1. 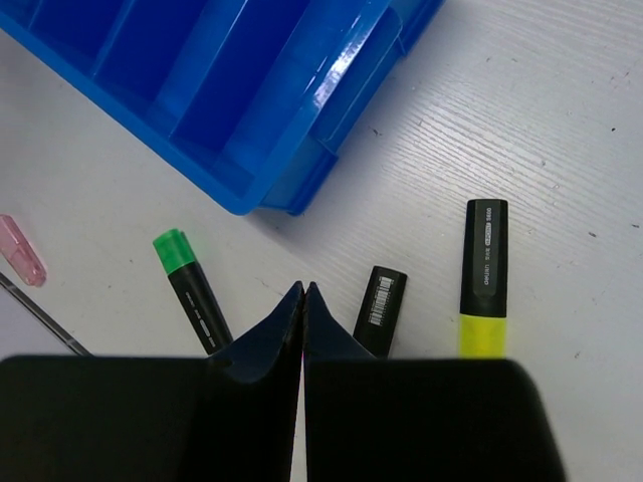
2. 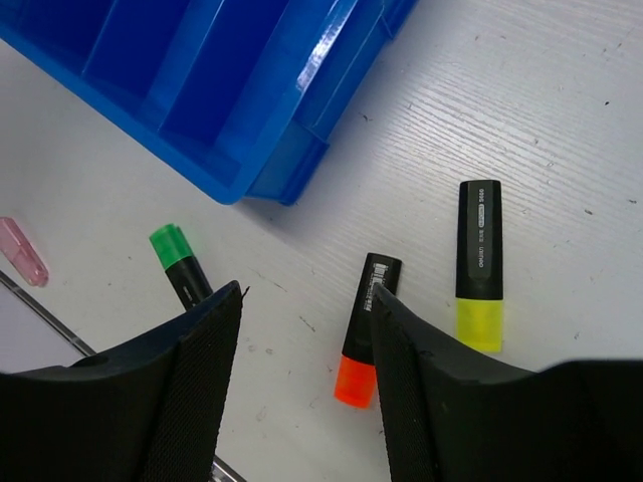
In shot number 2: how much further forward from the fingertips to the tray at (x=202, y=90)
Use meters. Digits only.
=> 0.170
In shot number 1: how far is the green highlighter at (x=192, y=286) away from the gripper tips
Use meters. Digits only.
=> 0.189
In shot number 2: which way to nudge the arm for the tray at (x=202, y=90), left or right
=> left
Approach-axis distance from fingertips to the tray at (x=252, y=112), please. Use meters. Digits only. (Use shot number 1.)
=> 0.189
